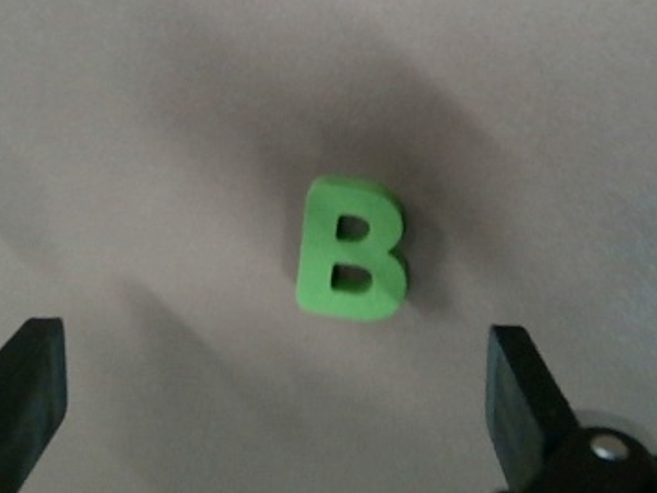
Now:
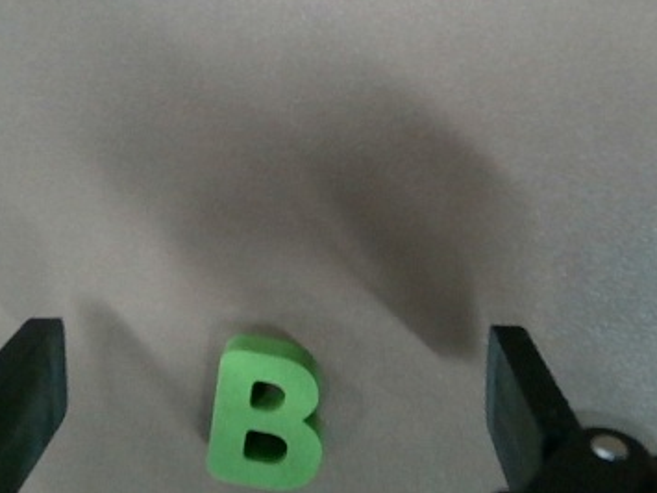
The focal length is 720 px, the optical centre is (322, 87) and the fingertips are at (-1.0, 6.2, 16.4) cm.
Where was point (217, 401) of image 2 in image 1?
[306, 235]
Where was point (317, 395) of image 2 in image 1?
[400, 226]
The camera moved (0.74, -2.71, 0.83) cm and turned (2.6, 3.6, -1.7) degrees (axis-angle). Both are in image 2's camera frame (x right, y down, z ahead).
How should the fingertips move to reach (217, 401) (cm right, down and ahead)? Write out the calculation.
In image 1: (306, 235)
Lens distortion: small
Without the rotation = (306, 235) rotated by (-2.6, -3.6, 1.7) degrees = (255, 269)
Shift in y = 269 - 401 = -132 px
Pixels from centre = 269 - 87 = 182 px
Depth = (focal length * move down - pixels from centre * move ahead) / shift = (720 * (-2.71) - 182 * 0.83) / (-132) = (-1951.2 - 151.06) / (-132) = -2102.26 / (-132) = 15.9 cm
Right of the camera = (x - centre x) * depth / focal length = (217 - 322) * 15.9 / 720 = -2.3 cm
Down from the camera = (y - centre y) * depth / focal length = (401 - 87) * 15.9 / 720 = 6.9 cm
Offset = (right, down, depth) - fingertips = (-2.3, 6.9, 15.9) - (-1.0, 6.2, 16.4) = (-1.3, 0.7, -0.5) cm
Would the fingertips close on that exact spot? yes
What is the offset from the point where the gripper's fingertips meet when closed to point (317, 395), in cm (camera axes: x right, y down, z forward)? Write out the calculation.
In image 1: (400, 226)
Lens distortion: small
Without the rotation = (400, 226) rotated by (-2.6, -3.6, 1.7) degrees = (350, 261)
Shift in y = 261 - 395 = -134 px
Pixels from centre = 261 - 87 = 174 px
Depth = (focal length * move down - pixels from centre * move ahead) / shift = (720 * (-2.71) - 174 * 0.83) / (-134) = (-1951.2 - 144.42) / (-134) = -2095.62 / (-134) = 15.6 cm
Right of the camera = (x - centre x) * depth / focal length = (317 - 322) * 15.6 / 720 = -0.1 cm
Down from the camera = (y - centre y) * depth / focal length = (395 - 87) * 15.6 / 720 = 6.7 cm
Offset = (right, down, depth) - fingertips = (-0.1, 6.7, 15.6) - (-1.0, 6.2, 16.4) = (0.9, 0.5, -0.8) cm
Would the fingertips close on that exact spot? yes
